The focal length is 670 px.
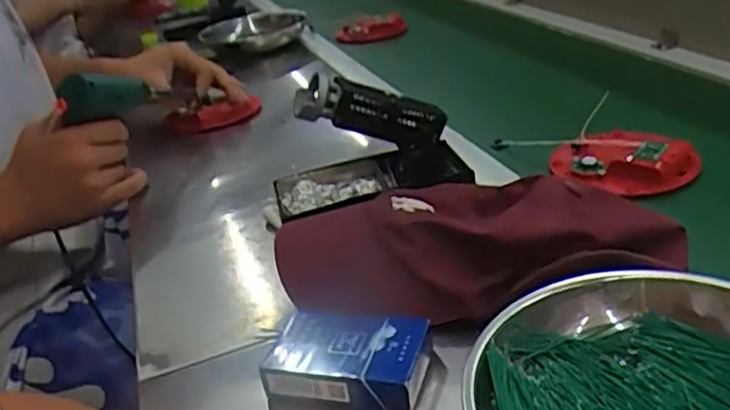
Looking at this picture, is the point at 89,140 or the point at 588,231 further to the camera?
the point at 89,140

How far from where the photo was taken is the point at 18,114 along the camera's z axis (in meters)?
0.85

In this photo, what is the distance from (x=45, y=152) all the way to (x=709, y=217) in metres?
0.63

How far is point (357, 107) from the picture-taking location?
56.0cm

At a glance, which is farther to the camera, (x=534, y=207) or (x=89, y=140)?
(x=89, y=140)

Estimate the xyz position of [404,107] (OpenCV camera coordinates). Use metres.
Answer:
(0.034, -0.084, 0.572)

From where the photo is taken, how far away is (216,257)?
0.77 metres

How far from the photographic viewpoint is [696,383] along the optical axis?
346 mm

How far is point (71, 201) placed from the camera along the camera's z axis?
698 millimetres

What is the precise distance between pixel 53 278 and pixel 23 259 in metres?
0.04

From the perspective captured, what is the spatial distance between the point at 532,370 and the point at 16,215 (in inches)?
22.48

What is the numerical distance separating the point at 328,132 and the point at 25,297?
16.04 inches

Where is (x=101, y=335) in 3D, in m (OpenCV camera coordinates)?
(-0.290, 0.144, 0.739)

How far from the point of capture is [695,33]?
861 millimetres

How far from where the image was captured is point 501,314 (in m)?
0.38

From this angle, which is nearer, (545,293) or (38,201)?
(545,293)

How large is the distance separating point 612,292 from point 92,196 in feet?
1.73

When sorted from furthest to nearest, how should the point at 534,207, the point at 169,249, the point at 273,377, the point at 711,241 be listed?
the point at 169,249, the point at 711,241, the point at 534,207, the point at 273,377

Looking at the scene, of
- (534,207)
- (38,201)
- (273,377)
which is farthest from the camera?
(38,201)

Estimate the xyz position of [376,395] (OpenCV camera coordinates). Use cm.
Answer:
(0.6, 10.4, 36.4)

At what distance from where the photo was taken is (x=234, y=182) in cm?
93.8

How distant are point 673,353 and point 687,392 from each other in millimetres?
35

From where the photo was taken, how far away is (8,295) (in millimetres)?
789
